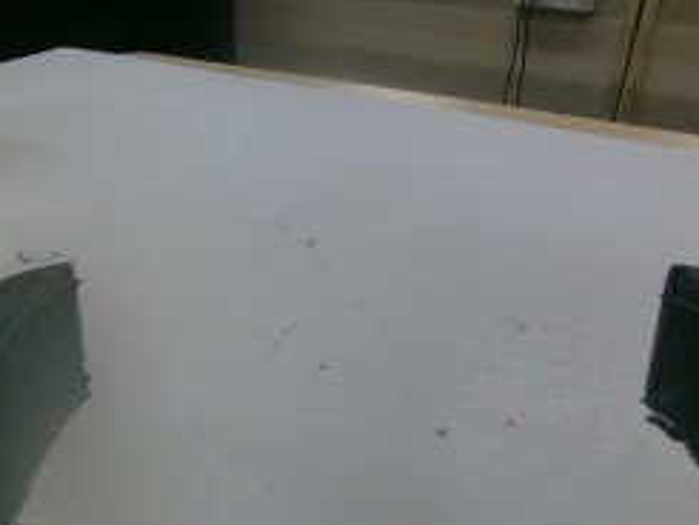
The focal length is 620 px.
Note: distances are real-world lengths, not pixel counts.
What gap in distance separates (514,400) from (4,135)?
380 mm

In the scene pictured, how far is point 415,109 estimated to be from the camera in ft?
1.51

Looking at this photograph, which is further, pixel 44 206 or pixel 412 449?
pixel 44 206

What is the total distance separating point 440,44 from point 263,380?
4.724 ft

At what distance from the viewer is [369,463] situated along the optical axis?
17.9 centimetres

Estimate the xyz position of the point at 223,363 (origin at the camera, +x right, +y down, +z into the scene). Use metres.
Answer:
(-0.044, 0.035, 0.214)

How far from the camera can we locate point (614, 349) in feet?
0.74

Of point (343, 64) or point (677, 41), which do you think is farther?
point (343, 64)

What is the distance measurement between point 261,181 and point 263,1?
1.45 metres

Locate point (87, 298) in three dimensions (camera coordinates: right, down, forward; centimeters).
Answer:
(-10.7, 1.5, 24.6)

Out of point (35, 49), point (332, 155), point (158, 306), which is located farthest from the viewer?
point (35, 49)

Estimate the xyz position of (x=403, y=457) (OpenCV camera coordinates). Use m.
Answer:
(0.015, 0.056, 0.181)

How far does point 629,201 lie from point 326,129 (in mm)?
195

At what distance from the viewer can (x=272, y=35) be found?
1669 millimetres

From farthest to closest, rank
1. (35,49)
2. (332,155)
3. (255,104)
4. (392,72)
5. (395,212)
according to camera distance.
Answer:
1. (392,72)
2. (35,49)
3. (255,104)
4. (332,155)
5. (395,212)

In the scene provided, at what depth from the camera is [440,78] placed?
5.075 ft

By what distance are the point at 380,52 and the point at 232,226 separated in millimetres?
1380

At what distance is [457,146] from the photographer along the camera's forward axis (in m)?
0.40

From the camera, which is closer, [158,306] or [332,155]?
[158,306]

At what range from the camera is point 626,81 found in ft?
4.61

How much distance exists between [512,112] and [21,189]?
39.1 cm

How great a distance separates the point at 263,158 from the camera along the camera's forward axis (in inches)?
14.82

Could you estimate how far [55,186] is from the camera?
1.108 feet
